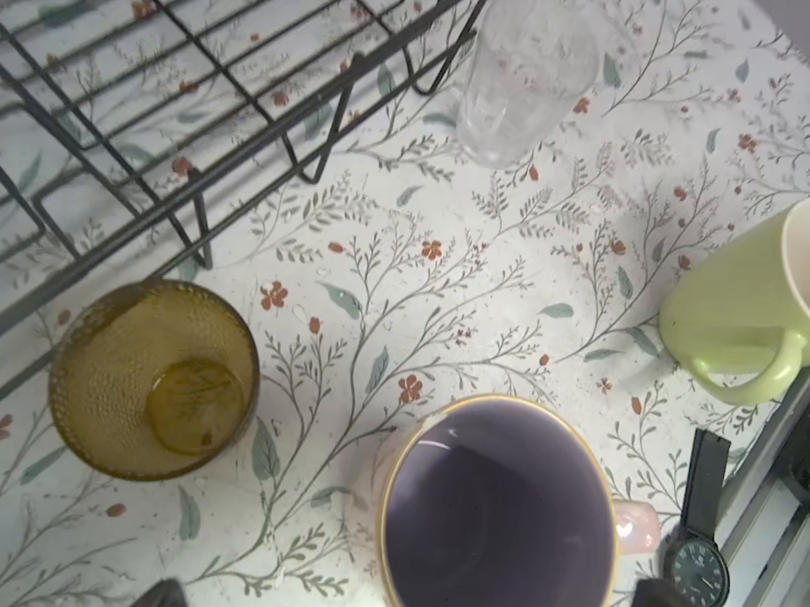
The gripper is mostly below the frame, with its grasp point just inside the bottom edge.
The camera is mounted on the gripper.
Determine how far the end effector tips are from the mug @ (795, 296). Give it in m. 0.248
